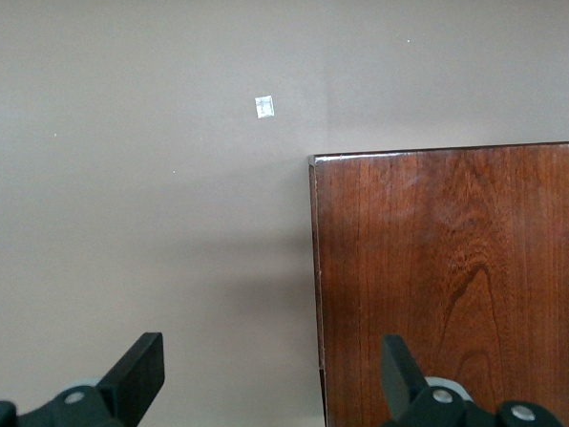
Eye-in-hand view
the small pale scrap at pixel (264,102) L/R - Left.
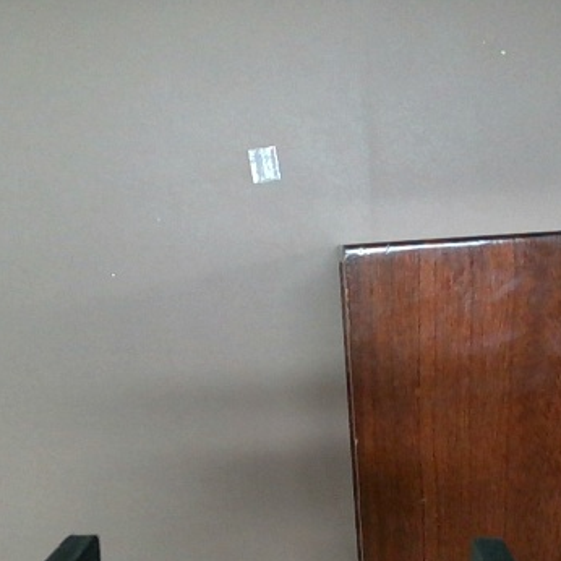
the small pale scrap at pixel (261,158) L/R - Left.
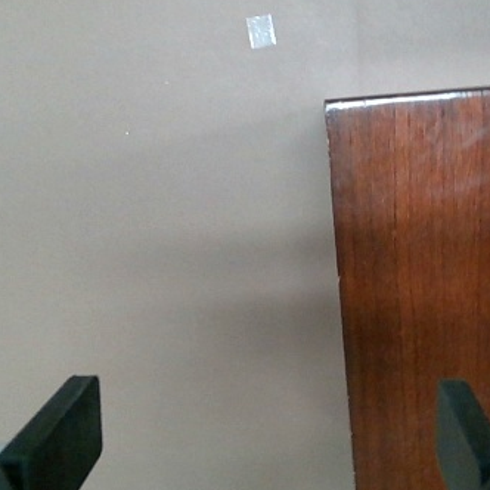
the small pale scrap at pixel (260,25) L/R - Left.
